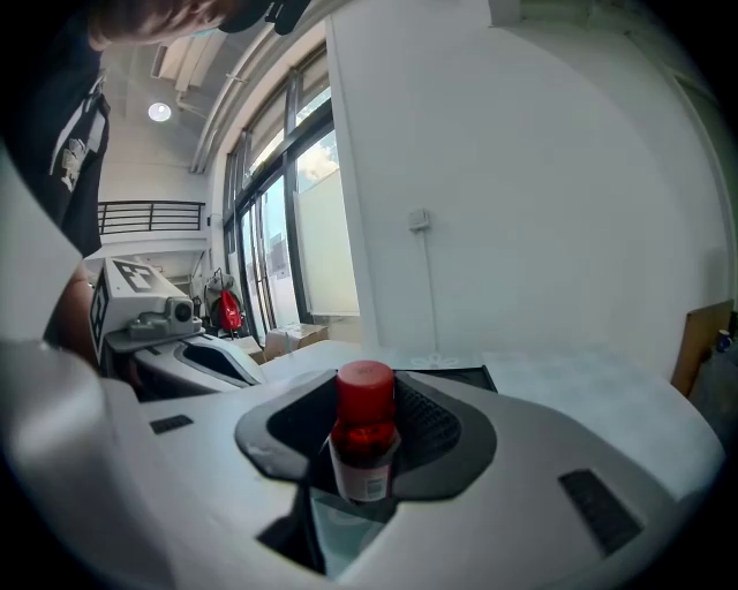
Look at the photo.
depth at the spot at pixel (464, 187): 2 feet
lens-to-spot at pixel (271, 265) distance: 7 feet
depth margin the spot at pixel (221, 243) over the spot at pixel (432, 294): 8 feet
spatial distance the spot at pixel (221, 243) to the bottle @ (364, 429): 16 feet
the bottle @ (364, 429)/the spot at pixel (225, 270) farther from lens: the spot at pixel (225, 270)
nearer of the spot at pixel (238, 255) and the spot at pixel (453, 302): the spot at pixel (453, 302)
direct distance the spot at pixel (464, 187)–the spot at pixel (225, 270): 15 feet
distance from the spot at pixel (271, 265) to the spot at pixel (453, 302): 7 feet
